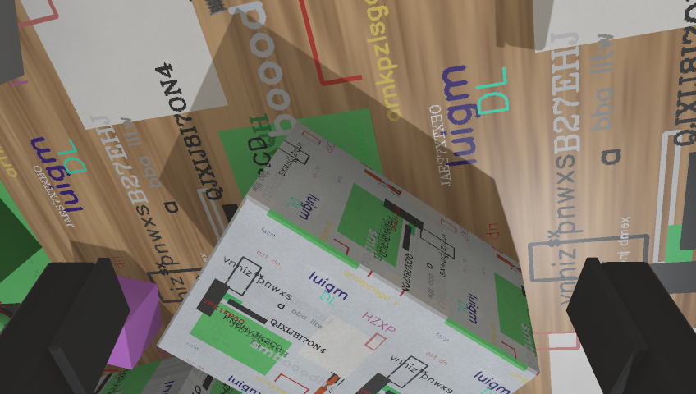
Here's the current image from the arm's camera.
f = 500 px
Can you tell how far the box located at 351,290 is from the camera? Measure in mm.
142 millimeters
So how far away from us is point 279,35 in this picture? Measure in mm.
163 millimeters
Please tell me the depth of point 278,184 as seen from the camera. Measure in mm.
144 millimeters
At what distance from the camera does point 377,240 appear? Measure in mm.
151 millimeters
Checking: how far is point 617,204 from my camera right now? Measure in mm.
172 millimeters
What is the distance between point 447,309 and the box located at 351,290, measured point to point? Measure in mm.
29 millimeters
